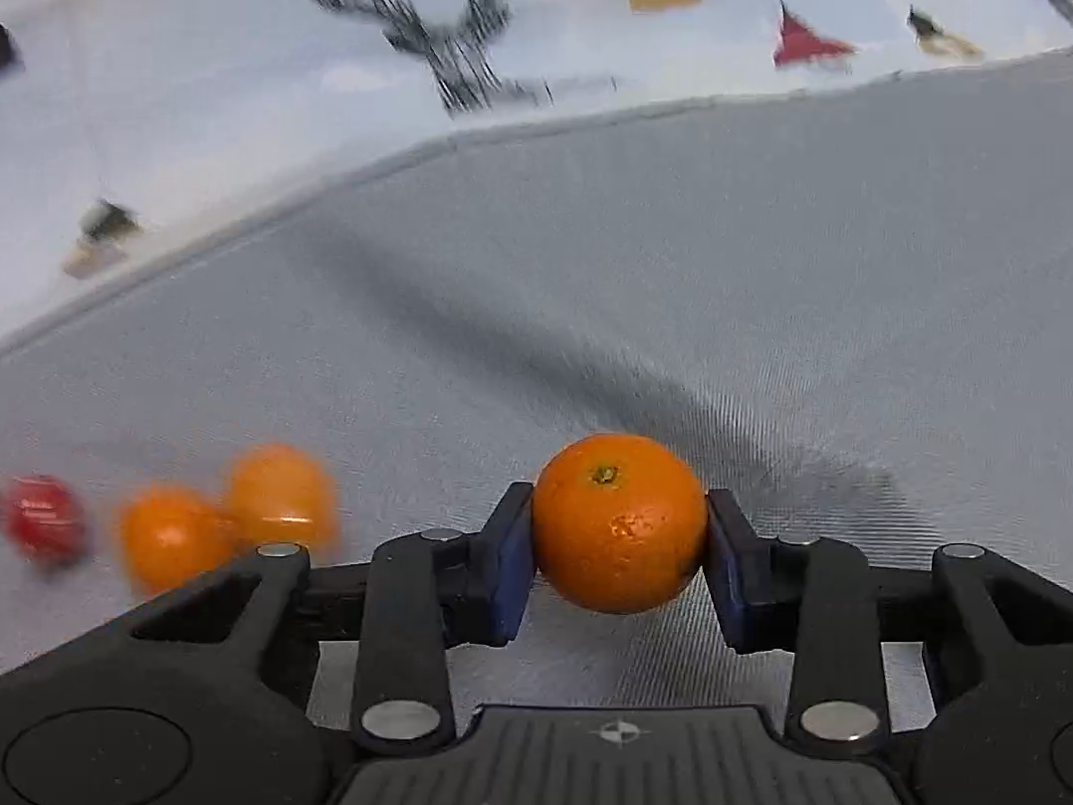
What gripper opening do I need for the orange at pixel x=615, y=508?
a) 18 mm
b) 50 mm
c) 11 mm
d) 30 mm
d
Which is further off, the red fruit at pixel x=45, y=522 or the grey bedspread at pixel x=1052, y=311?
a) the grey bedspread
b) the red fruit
a
